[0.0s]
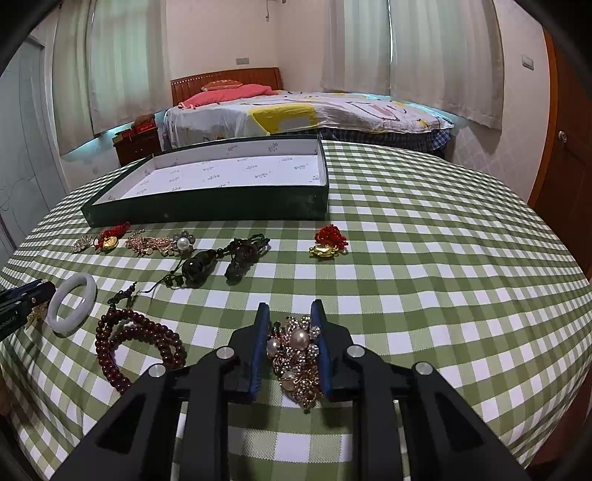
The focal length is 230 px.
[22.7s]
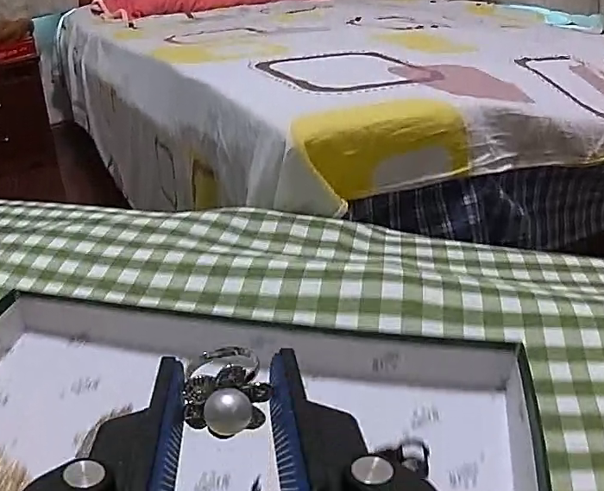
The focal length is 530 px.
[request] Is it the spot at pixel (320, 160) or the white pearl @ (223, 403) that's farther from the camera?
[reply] the spot at pixel (320, 160)
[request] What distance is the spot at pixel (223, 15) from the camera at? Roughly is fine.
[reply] 160 cm
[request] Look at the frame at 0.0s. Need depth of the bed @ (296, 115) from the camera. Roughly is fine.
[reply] 58 cm
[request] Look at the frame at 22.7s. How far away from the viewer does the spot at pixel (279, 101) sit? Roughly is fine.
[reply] 58 cm
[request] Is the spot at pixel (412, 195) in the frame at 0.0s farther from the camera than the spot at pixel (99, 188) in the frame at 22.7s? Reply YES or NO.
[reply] NO
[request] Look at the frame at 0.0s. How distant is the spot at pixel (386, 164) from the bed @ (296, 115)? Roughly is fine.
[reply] 38 cm
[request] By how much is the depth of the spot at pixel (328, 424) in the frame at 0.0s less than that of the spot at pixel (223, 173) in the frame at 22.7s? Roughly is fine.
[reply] 55 cm
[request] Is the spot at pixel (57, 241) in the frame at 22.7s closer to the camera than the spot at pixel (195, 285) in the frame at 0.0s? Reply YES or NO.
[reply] NO
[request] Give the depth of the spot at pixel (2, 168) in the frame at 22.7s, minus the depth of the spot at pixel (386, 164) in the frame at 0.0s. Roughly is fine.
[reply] 158 cm
